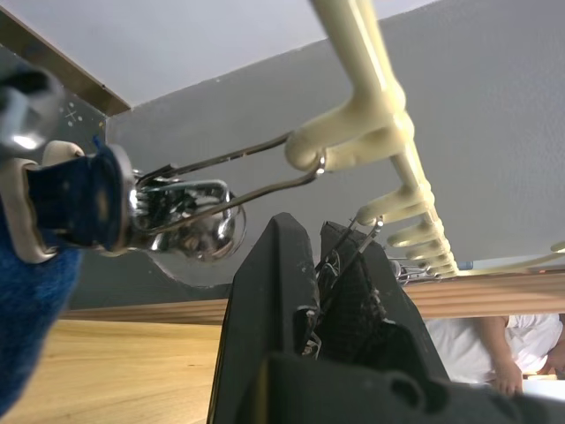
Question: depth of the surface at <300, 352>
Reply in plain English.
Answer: The surface at <300, 352> has a depth from the camera of 63 millimetres.

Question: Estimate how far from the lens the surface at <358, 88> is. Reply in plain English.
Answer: In camera coordinates, the surface at <358, 88> has a depth of 82 millimetres.

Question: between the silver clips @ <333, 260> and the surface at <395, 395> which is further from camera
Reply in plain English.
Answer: Between the silver clips @ <333, 260> and the surface at <395, 395>, the more distant from the lens is the silver clips @ <333, 260>.

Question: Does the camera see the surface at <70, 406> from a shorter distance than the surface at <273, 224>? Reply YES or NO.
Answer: NO

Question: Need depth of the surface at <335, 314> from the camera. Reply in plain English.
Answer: The surface at <335, 314> sits 76 millimetres from the camera.

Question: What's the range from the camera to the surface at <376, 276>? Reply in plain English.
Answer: The distance from the camera to the surface at <376, 276> comes out to 72 millimetres.

